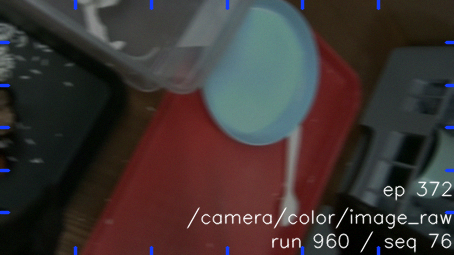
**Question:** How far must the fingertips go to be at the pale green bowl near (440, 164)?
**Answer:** Approximately 43.9 cm.

